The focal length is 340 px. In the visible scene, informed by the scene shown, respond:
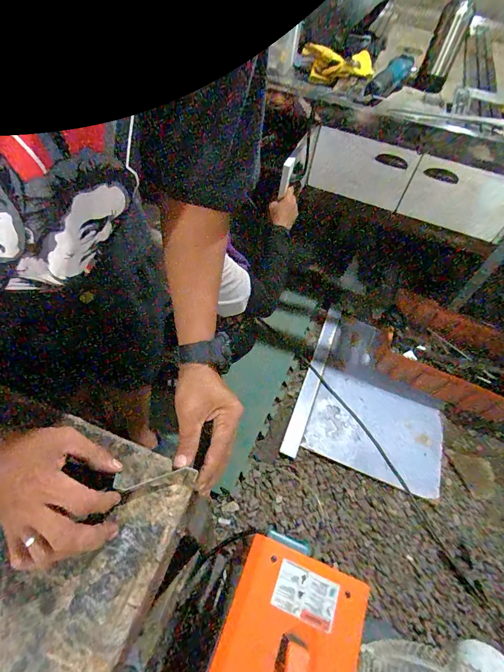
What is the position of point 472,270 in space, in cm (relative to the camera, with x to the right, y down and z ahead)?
(81.7, -24.4, 126.0)

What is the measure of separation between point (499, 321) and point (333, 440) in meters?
0.790

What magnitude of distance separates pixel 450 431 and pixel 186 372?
1.228m

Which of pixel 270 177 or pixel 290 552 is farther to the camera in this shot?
pixel 270 177

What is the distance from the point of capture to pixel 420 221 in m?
1.334

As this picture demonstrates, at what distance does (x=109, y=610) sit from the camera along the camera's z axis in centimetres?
30.6

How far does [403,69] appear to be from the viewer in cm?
109.9

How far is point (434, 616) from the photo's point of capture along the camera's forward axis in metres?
0.954

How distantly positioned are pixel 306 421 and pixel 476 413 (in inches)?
25.75

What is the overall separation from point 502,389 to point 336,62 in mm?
1278

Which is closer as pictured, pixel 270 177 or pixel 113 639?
pixel 113 639

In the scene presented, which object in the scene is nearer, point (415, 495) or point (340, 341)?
point (415, 495)

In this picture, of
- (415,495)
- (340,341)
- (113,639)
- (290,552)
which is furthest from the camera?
(340,341)

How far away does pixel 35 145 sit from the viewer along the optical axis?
222 mm

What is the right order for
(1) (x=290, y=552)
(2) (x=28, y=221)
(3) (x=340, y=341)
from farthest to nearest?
(3) (x=340, y=341), (1) (x=290, y=552), (2) (x=28, y=221)

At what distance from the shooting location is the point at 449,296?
54.34 inches

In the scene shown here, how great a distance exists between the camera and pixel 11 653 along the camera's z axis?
0.287 meters

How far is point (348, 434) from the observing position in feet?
4.063

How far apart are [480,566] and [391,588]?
294 mm

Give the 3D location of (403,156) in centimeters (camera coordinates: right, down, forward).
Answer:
(50.1, -59.2, 112.4)

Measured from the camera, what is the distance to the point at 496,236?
1.125 meters

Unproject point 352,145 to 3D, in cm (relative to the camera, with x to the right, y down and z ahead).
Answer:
(35.9, -68.1, 121.7)

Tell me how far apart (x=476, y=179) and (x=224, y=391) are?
110.7cm
